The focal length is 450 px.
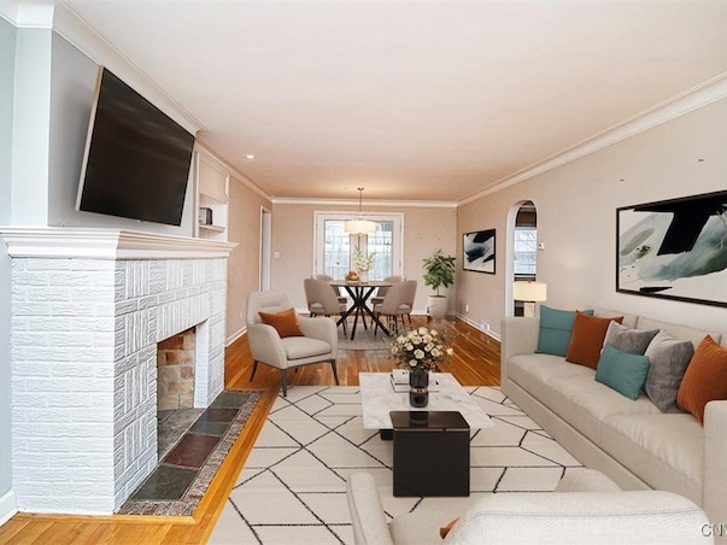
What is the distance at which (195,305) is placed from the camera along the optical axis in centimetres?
351

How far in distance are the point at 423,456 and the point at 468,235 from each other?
21.6 feet

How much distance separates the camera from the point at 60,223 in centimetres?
233

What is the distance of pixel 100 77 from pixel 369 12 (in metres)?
1.43

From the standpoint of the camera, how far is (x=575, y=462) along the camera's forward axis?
112 inches

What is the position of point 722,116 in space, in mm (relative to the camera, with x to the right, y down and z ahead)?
(2353, -1023, 2916)

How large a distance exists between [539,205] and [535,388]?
2848mm

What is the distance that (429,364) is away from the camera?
114 inches

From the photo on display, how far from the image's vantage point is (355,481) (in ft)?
4.44

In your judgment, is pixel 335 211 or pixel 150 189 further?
pixel 335 211

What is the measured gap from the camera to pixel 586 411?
9.00 feet

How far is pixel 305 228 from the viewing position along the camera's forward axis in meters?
9.36

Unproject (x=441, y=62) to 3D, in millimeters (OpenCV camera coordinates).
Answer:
(470, -1260, 2669)

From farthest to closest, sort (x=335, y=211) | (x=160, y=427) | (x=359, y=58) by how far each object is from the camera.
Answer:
1. (x=335, y=211)
2. (x=160, y=427)
3. (x=359, y=58)

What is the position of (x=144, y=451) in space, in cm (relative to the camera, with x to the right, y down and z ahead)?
(-128, 105, 261)

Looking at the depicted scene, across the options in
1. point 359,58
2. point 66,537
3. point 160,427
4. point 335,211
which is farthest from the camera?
point 335,211

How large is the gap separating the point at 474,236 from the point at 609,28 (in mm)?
6000

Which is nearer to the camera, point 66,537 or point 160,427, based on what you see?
point 66,537

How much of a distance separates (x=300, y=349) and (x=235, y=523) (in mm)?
2032

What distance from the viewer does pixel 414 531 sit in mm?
1449

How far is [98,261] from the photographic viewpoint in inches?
88.0

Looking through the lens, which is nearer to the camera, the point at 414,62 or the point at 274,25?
the point at 274,25

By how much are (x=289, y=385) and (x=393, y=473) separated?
2180 mm
